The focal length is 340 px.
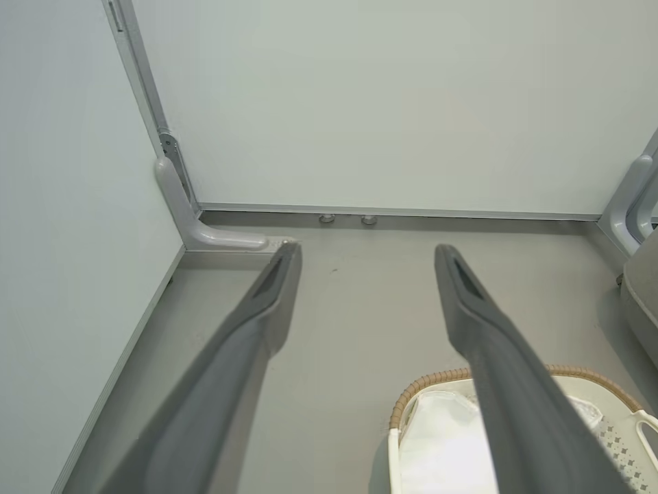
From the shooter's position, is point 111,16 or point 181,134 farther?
point 181,134

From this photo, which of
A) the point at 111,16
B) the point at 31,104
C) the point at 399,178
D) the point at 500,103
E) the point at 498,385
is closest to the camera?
the point at 498,385

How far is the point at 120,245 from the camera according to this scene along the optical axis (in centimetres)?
50.6

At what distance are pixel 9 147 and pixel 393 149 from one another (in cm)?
57.9

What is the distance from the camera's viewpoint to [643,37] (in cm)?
51.7

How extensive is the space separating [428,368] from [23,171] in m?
0.605

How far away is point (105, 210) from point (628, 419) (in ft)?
2.378

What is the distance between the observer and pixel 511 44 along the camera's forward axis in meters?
0.548

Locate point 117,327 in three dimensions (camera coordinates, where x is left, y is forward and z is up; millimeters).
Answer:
(303, 493, -116)

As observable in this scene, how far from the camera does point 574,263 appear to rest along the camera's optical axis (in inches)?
29.65

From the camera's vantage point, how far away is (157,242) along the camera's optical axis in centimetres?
60.6

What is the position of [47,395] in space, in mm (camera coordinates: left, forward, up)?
(308, 369, -162)

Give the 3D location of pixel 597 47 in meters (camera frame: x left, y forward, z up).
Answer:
(-0.467, 0.536, 0.350)

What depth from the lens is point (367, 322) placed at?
0.652 meters

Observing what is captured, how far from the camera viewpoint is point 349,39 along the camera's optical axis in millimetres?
569

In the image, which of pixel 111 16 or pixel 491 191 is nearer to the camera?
pixel 111 16

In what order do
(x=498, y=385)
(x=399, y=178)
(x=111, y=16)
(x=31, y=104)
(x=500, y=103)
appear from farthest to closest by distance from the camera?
(x=399, y=178) → (x=500, y=103) → (x=111, y=16) → (x=31, y=104) → (x=498, y=385)

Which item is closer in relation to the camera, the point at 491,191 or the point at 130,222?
the point at 130,222

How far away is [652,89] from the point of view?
56.7cm

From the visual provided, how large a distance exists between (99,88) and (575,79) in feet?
2.518

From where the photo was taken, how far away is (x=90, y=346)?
0.439 meters

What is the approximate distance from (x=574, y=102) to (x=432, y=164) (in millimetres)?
287

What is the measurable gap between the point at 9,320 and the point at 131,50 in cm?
47.5
